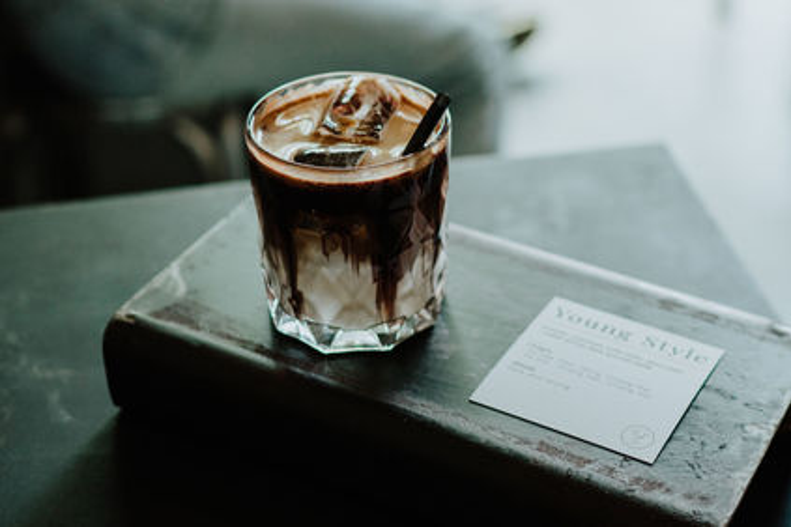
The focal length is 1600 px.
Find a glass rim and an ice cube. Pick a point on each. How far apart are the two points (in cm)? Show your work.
Glass rim: at (343, 169), depth ≈ 61.0 cm
Ice cube: at (359, 111), depth ≈ 65.4 cm
Gap in the image plane ≈ 2.7 cm
Depth gap = 65.4 - 61.0 = 4.4 cm
Distance = √(gap in the image plane² + depth gap²) = √(2.7² + 4.4²) = 5.2 cm
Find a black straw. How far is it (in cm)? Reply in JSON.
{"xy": [427, 124], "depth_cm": 62.5}
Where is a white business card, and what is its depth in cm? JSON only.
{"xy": [599, 378], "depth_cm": 64.9}
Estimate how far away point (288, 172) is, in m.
0.620
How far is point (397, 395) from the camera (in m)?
0.631
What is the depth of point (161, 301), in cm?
68.2
